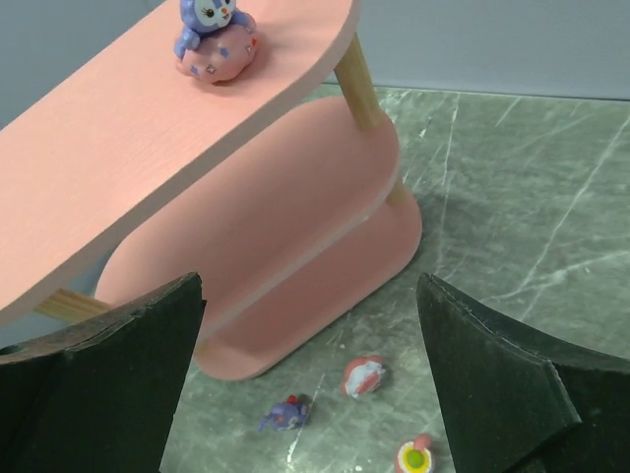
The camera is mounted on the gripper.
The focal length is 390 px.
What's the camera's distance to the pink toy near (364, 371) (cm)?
43.9 centimeters
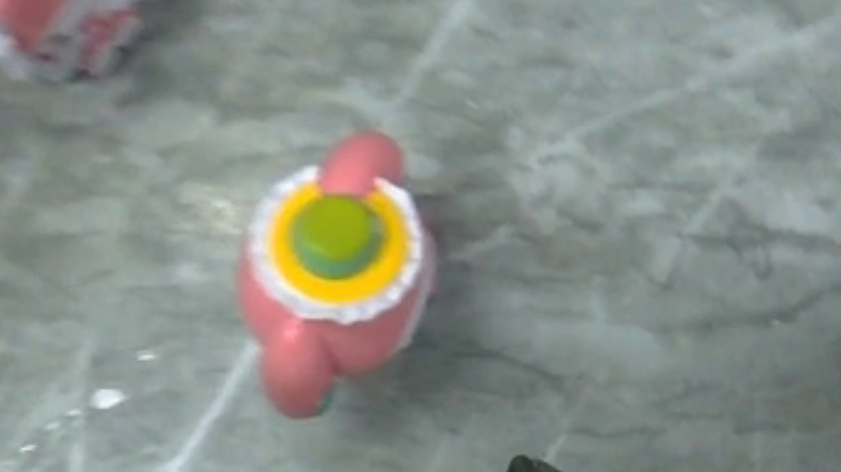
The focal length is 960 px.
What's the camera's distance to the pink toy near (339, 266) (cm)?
17.7 centimeters
